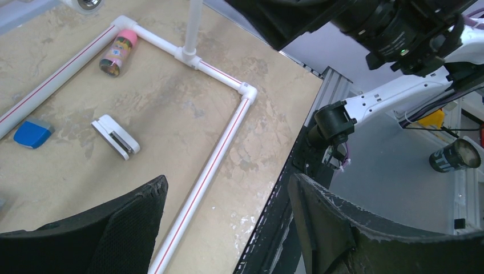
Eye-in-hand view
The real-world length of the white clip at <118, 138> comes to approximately 3.9 inches.
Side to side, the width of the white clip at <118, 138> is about 1.5 inches.
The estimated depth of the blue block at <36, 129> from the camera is 18.1 inches.
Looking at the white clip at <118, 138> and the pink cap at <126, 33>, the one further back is the pink cap.
